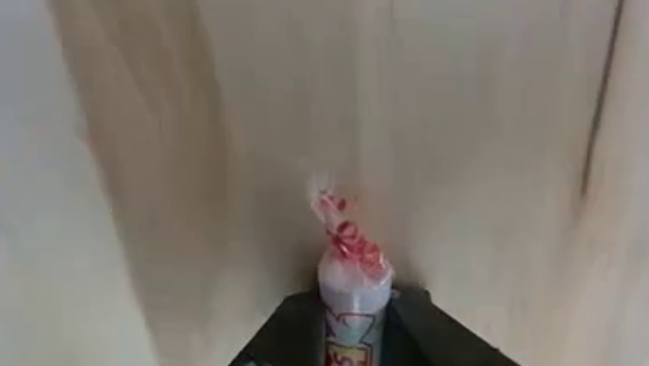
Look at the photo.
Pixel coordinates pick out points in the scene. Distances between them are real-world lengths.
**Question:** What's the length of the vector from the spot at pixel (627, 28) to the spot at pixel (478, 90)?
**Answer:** 2.2 cm.

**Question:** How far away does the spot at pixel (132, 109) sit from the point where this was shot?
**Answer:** 8.7 cm.

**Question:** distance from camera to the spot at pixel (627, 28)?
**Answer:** 8.4 cm.

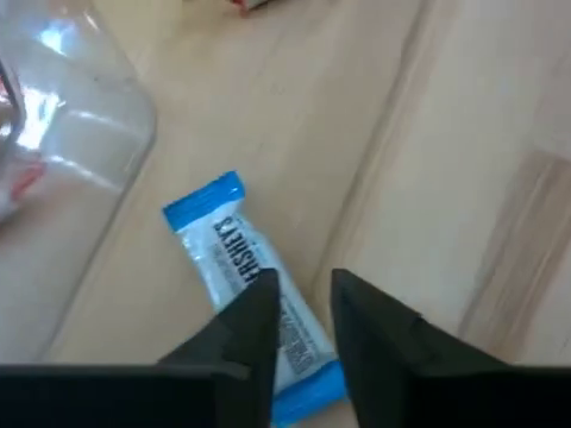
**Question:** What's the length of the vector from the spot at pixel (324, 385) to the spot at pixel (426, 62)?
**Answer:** 14.0 cm.

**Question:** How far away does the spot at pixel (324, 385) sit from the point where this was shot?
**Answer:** 13.8 cm.

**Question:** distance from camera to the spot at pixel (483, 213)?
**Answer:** 15.2 cm.

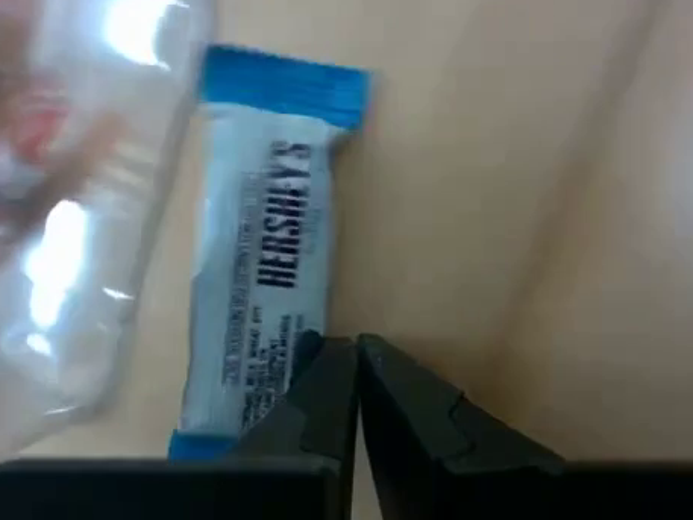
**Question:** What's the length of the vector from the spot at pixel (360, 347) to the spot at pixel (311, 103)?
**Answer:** 5.0 cm.

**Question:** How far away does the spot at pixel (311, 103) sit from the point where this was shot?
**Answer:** 9.9 cm.

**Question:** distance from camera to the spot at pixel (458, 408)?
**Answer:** 7.1 cm.

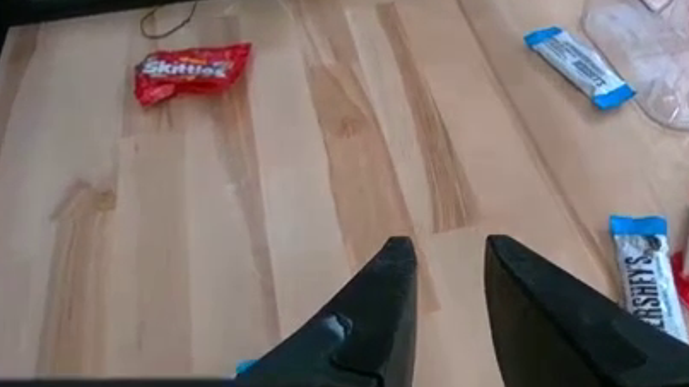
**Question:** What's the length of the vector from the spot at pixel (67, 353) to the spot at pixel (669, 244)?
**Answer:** 34.1 cm.

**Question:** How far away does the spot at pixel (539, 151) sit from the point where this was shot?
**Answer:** 36.5 cm.

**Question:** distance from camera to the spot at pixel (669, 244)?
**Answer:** 31.4 cm.

